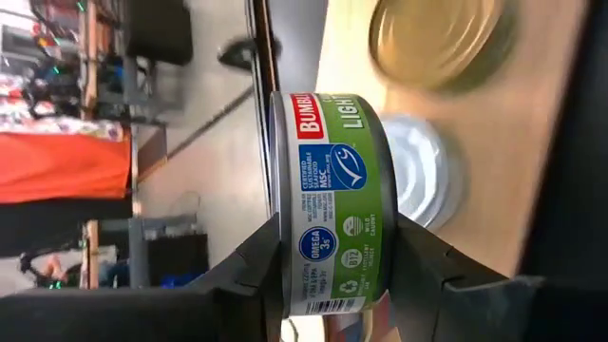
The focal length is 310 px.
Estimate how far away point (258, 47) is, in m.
0.454
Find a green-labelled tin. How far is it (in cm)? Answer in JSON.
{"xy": [332, 199], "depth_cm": 8.5}
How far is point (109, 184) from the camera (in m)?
3.977
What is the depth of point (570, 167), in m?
0.187
